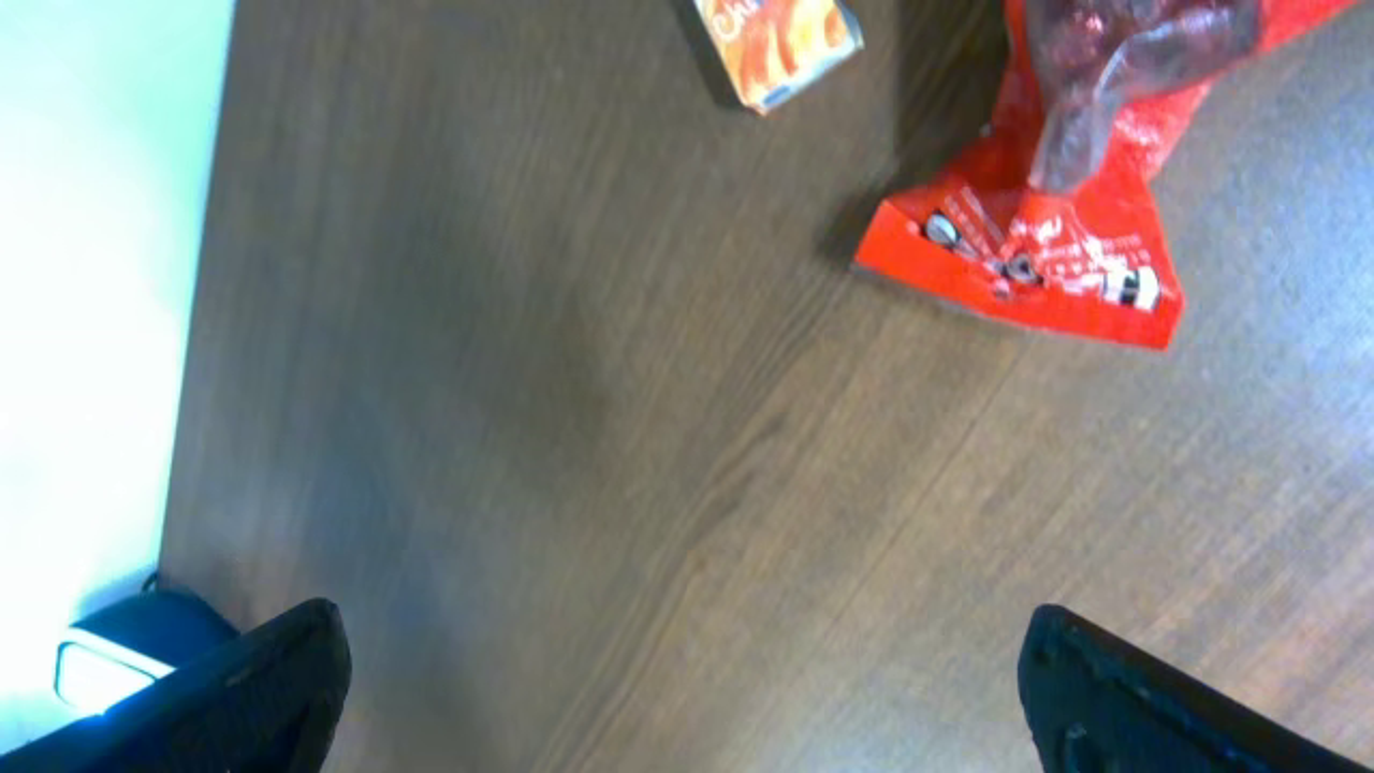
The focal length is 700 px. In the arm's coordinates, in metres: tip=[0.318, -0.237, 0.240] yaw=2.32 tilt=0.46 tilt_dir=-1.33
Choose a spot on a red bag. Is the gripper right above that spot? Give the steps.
Red bag: at (1027, 237)
Going straight down, the gripper lands at: (899, 357)
Error right in the image ≈ 0.045 m
Error up in the image ≈ 0.054 m
Image right, in the arm's axes = (cos(yaw), sin(yaw)) = (cos(2.32), sin(2.32)) = (-0.681, 0.732)
Image up, in the arm's axes = (-sin(yaw), cos(yaw)) = (-0.732, -0.681)
Move = error right × image right + error up × image up = 0.045 × (-0.681, 0.732) + 0.054 × (-0.732, -0.681) = (-0.070, -0.004) m
Target = tip + move = (0.318, -0.237) + (-0.070, -0.004) = (0.248, -0.241) m
Distance to move = √((-0.070)² + (-0.004)²) = 0.070 m
Lined up (within 0.02 m)? 0.070 ≥ 0.02, so no
